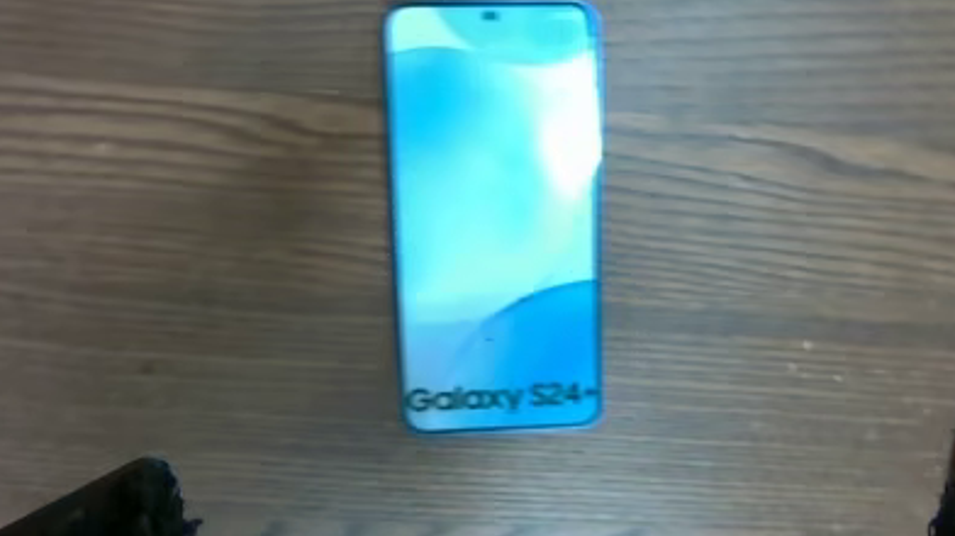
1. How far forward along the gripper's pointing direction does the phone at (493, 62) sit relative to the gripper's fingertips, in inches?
8.1 inches
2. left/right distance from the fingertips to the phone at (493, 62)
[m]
0.028 meters to the left
